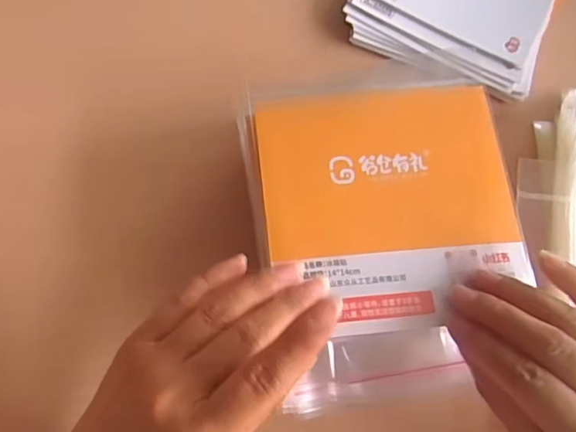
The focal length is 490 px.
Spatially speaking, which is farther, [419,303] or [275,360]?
[419,303]

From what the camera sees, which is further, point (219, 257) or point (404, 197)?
point (219, 257)

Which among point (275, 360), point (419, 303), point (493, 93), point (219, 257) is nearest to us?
point (275, 360)

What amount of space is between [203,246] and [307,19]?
0.197 meters

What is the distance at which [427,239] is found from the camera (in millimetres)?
268

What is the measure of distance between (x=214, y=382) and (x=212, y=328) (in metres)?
0.025

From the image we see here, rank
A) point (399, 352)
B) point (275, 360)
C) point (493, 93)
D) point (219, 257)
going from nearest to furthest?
1. point (275, 360)
2. point (399, 352)
3. point (219, 257)
4. point (493, 93)

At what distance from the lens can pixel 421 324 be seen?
254 millimetres

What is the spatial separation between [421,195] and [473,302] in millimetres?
63

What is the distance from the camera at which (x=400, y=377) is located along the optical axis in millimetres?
292

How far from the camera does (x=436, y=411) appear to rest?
0.974 ft

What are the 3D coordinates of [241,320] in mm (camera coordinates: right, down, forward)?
(-21, 46, 212)

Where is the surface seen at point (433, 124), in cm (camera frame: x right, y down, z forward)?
(8.2, -5.2, 28.8)

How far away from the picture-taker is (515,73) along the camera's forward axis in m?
0.370

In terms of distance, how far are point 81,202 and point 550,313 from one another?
0.285 m

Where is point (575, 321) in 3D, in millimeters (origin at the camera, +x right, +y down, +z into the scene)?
(128, 48, 228)

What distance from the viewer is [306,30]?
385mm

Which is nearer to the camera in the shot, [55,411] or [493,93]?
[55,411]

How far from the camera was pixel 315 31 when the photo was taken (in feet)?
1.258

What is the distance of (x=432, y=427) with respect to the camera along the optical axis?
11.63 inches

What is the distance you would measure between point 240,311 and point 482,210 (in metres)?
0.146

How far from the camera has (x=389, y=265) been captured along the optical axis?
256 mm

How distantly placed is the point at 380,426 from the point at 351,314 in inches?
3.57
